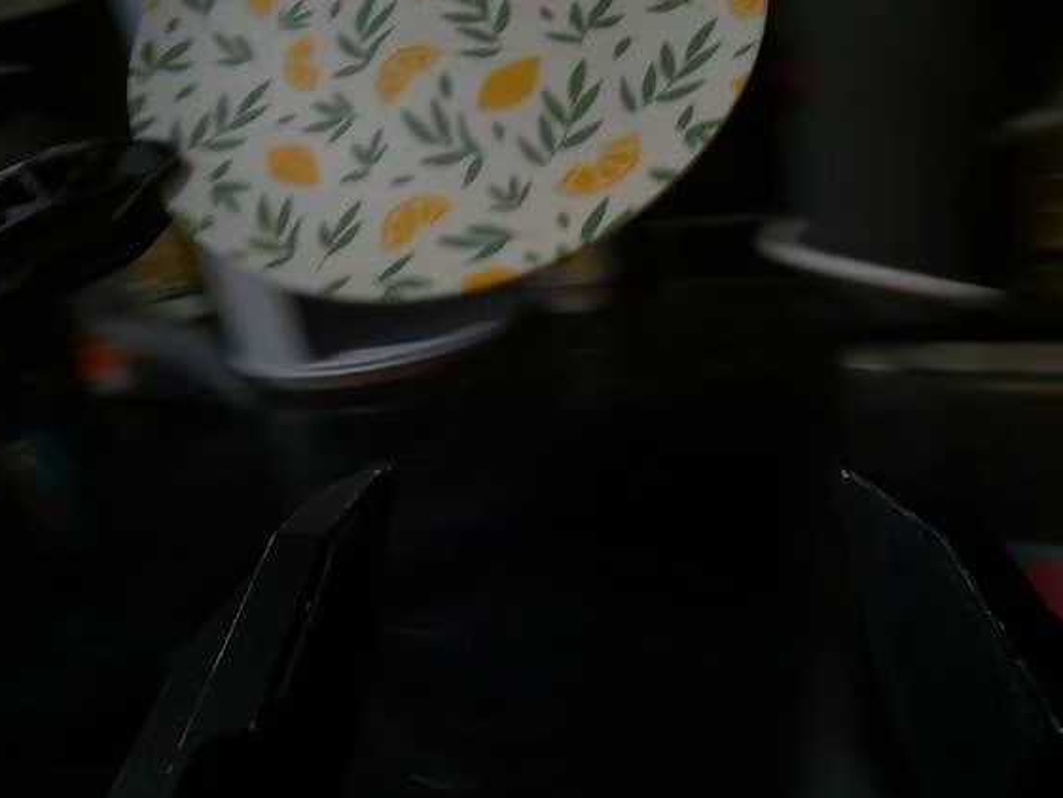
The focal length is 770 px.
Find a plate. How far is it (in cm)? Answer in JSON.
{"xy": [406, 118], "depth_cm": 25.2}
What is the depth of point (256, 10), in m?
0.279
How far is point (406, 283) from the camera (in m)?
0.248
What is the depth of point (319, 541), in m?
0.083
